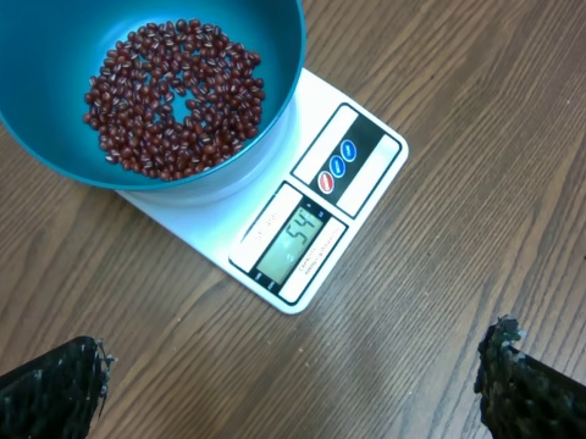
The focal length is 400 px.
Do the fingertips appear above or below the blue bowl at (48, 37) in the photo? below
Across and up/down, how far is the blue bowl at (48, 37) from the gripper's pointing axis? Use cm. 14.8 cm left, 6.8 cm up
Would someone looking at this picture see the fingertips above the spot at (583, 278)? no
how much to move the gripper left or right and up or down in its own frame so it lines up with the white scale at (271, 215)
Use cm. 1.6 cm left, 4.3 cm down
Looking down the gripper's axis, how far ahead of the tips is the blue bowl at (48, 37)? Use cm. 18.9 cm
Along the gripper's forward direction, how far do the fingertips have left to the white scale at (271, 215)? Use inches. 6.8 in
